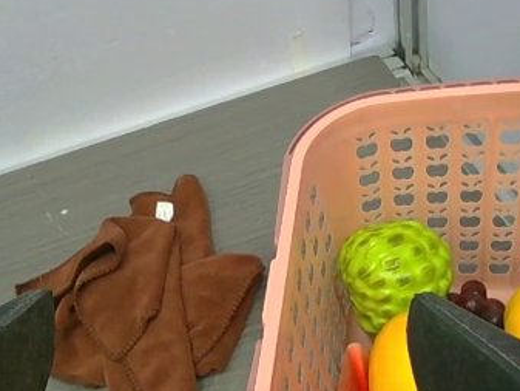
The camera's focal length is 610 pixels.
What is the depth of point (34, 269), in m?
0.601
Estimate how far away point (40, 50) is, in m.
0.670
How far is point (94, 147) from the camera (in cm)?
72.2
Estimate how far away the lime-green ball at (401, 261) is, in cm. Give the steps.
Actual size ≈ 6.9 cm
Opposite edges: (348, 292), (442, 239)
Apparent size = √((442 − 348)² + (292 − 239)²) = 108 px
Distance from the camera = focal length × actual size / apparent size = 610 × 6.9 / 108 = 39.0 cm
